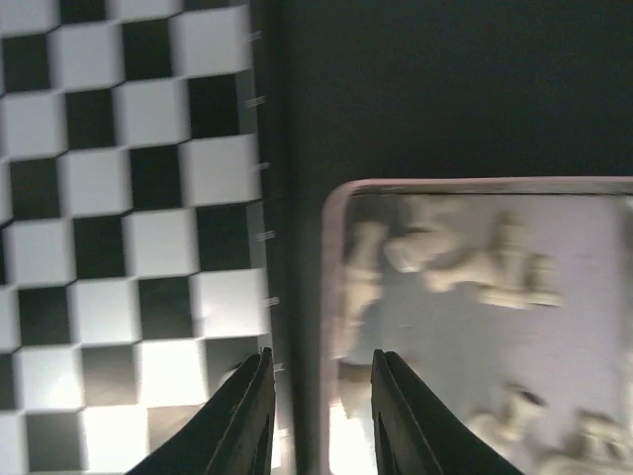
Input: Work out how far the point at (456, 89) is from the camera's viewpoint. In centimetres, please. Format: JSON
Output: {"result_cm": 19.4}
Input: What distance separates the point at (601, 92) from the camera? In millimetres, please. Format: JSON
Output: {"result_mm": 190}
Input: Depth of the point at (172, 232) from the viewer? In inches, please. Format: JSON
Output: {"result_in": 7.4}
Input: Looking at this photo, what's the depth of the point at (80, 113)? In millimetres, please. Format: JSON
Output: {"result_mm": 190}
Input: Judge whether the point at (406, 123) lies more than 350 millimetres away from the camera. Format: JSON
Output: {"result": false}
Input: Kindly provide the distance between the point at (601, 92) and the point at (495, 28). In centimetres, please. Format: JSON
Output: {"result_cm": 6.2}
